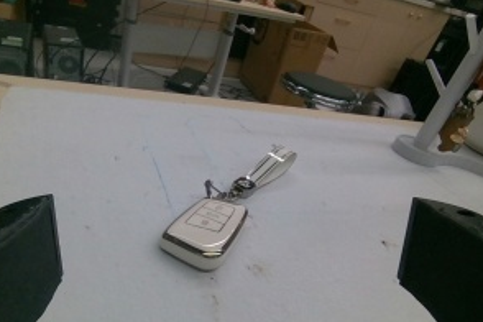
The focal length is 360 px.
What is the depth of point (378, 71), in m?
2.95
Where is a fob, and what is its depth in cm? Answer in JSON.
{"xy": [199, 235], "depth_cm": 22.2}
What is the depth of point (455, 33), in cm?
279.6
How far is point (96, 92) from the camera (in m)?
0.45
